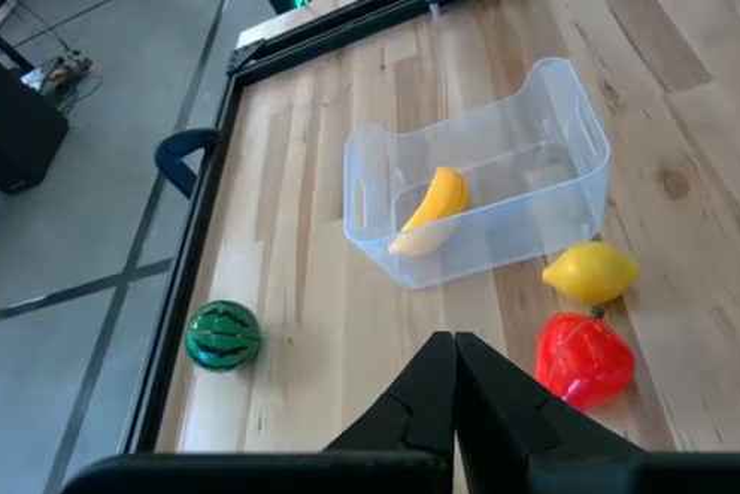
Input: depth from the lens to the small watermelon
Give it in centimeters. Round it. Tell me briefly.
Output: 40 cm, roughly.
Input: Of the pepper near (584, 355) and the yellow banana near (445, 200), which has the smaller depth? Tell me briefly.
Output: The closer one is the pepper.
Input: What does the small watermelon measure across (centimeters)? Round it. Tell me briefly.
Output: About 6 cm across.
